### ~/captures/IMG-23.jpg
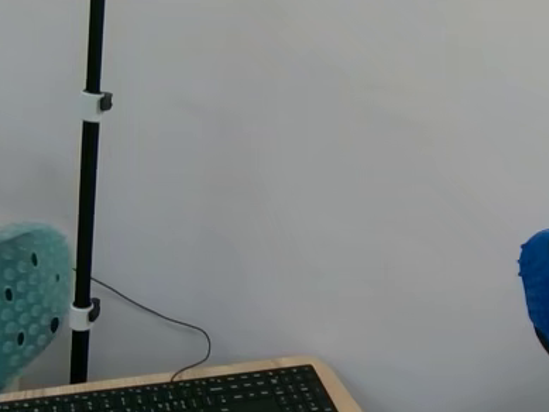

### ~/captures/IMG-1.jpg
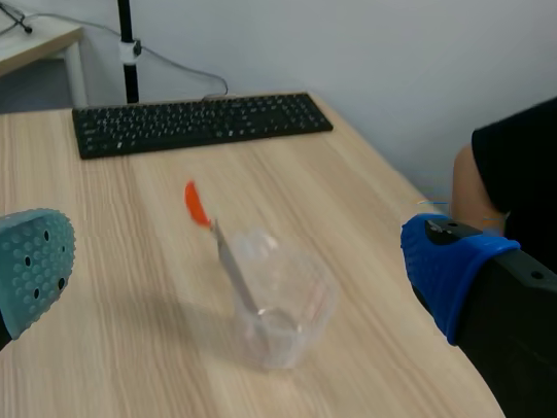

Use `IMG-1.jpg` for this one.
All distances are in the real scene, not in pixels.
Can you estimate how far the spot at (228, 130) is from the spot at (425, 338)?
0.419 m.

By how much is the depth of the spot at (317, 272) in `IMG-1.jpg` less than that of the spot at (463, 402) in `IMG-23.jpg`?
0.432 m.

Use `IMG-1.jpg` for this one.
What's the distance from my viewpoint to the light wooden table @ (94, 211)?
0.492 m.

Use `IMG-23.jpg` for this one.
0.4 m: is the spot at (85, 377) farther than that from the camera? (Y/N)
Y.

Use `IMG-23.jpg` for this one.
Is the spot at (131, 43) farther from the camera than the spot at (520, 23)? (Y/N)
Y.

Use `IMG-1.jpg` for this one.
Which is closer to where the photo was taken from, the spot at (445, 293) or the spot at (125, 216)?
The spot at (445, 293).

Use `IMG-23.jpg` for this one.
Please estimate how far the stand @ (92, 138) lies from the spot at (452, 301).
0.526 m.

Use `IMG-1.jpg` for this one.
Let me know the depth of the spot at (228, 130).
0.649 m.

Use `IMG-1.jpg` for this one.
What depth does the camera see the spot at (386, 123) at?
0.818 m.

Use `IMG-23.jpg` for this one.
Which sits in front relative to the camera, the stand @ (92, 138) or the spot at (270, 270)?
The stand @ (92, 138).

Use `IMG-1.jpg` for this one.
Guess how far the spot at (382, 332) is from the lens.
0.425 m.

